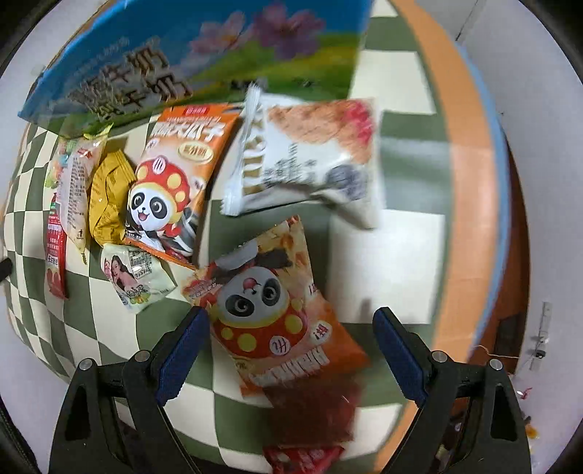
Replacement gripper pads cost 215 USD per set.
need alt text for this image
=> Wrist-camera view of a black gripper above assorted snack packets on a checkered cloth.
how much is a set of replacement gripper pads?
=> 215 USD
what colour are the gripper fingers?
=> The gripper fingers are black.
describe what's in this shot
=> A black two-finger gripper is positioned over a checkered surface scattered with small wrapped snacks, with a printed box at the top edge.
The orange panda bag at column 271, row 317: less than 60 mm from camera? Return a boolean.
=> False
